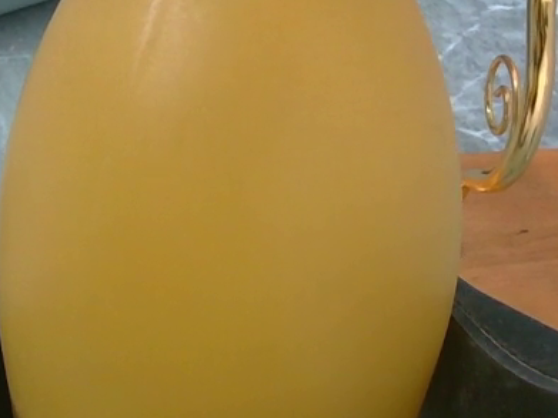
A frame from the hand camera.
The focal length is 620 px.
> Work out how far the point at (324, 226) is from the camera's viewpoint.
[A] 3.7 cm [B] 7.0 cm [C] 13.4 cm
B
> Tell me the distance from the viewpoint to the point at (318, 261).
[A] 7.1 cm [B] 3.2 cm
A
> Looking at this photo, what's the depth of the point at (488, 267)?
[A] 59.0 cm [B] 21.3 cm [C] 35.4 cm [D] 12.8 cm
C
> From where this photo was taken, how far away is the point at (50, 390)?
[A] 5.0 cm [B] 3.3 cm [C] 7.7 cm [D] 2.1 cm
C
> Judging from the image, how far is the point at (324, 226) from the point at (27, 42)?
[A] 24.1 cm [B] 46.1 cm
B
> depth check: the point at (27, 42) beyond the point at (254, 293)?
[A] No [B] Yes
B
